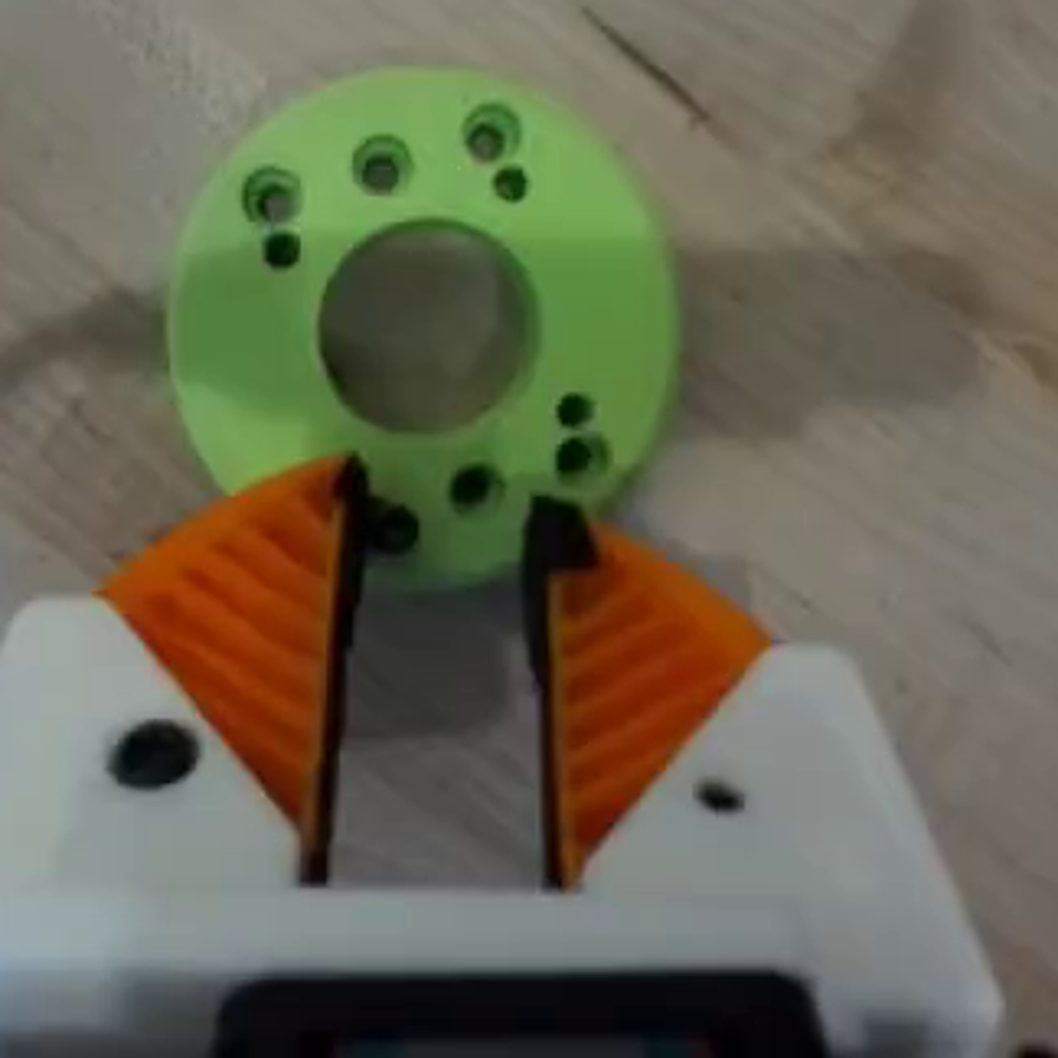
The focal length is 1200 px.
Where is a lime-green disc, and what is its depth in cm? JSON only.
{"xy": [494, 164], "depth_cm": 19.7}
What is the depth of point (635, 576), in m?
0.18
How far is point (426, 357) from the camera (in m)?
0.22
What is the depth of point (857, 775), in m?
0.15
